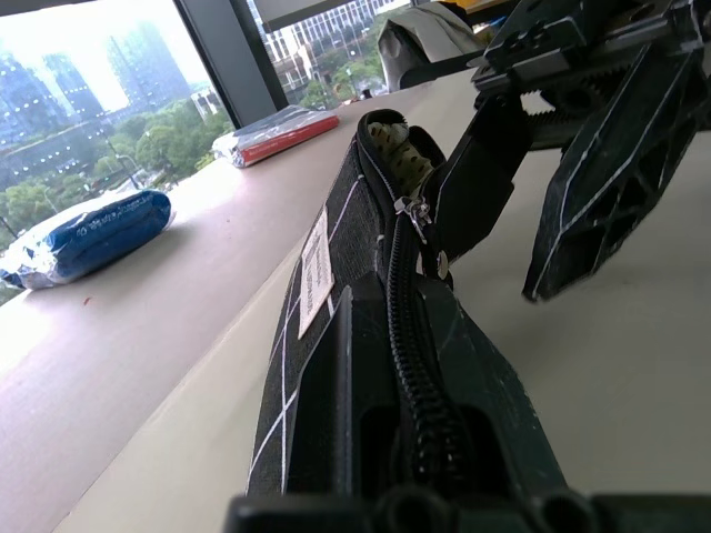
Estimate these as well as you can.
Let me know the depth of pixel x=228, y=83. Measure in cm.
128.7 centimeters

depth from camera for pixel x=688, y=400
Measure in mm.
136 millimeters

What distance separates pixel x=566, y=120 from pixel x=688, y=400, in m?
0.104 meters

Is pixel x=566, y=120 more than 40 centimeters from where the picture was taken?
nope

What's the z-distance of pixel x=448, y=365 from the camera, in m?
0.067 meters

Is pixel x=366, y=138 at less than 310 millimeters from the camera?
yep

